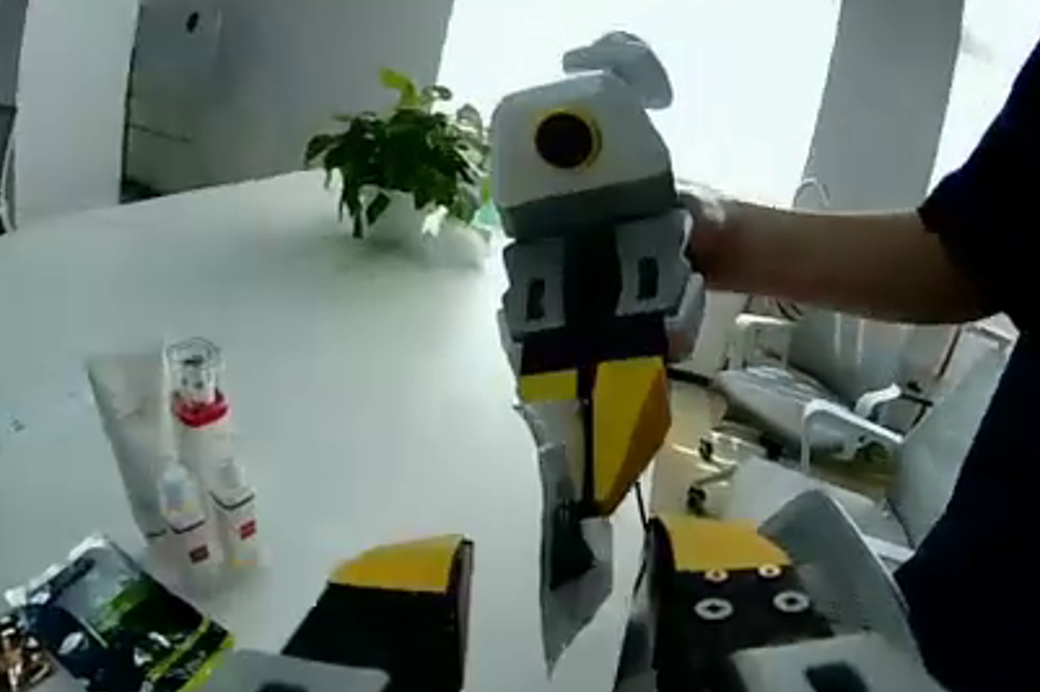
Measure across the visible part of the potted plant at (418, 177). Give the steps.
True size ≈ 30.4 cm
Edges: (358, 115), (459, 220)
Apparent size = sqrt((459 - 358)^2 + (220 - 115)^2) = 146 px
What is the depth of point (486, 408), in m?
0.655
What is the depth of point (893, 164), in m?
2.093
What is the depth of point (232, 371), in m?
0.577
